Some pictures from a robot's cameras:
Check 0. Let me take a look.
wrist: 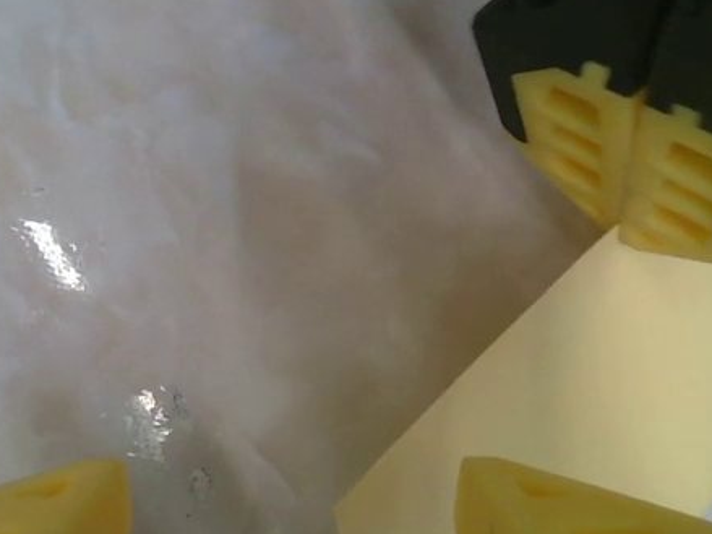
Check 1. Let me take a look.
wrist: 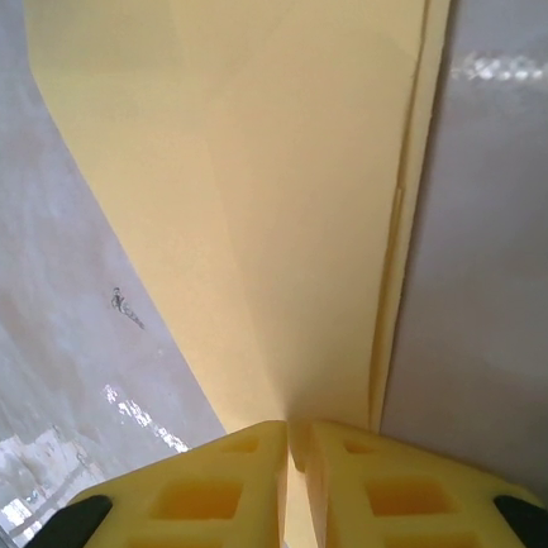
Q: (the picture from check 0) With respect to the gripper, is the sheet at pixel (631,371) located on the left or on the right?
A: Right.
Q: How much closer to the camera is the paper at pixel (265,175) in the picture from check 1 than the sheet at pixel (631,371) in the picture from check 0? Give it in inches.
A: 3.2 in.
